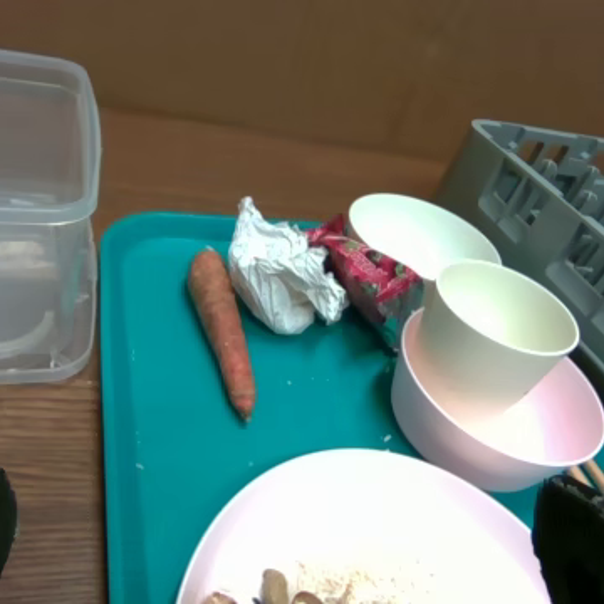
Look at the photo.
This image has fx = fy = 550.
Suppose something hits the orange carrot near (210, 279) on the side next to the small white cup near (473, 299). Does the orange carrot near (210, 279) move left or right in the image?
Left
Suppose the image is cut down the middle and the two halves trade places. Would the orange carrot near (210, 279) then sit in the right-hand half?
Yes
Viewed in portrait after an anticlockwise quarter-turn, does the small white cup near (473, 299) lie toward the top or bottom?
Top
